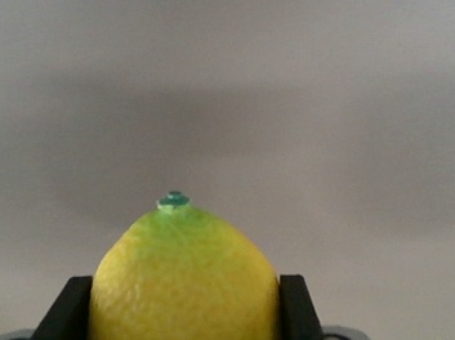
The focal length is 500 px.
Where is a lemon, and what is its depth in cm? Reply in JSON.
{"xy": [183, 330], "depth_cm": 11.9}
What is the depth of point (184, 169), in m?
0.28
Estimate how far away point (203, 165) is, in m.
0.28
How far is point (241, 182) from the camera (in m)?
0.28
